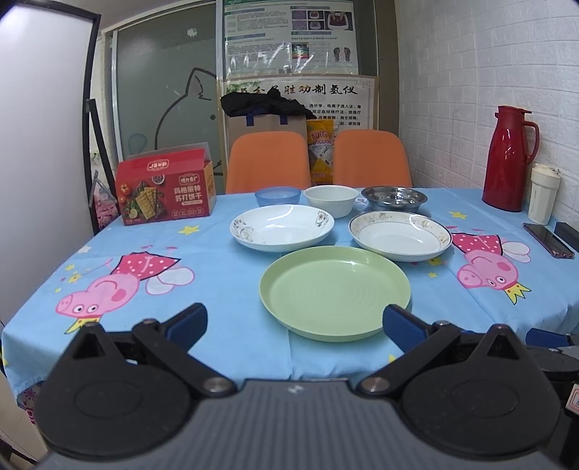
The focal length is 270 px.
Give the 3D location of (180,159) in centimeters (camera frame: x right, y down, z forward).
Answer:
(-26.5, -18.3, 54.7)

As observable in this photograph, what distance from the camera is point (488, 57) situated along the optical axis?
59.3cm

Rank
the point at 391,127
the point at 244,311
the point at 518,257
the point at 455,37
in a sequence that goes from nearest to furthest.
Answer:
the point at 244,311 → the point at 518,257 → the point at 455,37 → the point at 391,127

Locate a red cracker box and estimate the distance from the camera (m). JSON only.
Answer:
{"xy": [165, 190], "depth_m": 0.545}

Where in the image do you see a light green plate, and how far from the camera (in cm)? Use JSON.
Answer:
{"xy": [334, 291], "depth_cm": 33.1}

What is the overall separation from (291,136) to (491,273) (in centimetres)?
96.2

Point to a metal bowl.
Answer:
(394, 198)

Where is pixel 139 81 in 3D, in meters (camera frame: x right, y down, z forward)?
(-1.054, -1.054, 1.317)

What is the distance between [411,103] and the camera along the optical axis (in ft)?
4.158

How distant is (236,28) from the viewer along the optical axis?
3.934 feet

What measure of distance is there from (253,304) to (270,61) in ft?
4.962

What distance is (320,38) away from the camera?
4.120ft

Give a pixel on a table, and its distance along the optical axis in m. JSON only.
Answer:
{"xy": [224, 274], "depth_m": 0.371}

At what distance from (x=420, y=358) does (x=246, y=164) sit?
113.5 cm

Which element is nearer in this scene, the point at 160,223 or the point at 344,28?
the point at 160,223

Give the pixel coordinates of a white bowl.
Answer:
(330, 200)

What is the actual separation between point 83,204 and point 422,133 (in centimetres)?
150.3

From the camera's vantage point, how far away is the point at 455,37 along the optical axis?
0.727 m

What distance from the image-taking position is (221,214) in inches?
23.36

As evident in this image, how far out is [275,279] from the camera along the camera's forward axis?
0.353 m

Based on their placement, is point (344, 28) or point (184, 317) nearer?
point (184, 317)

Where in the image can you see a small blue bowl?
(277, 197)

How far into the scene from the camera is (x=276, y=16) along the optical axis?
3.862 ft
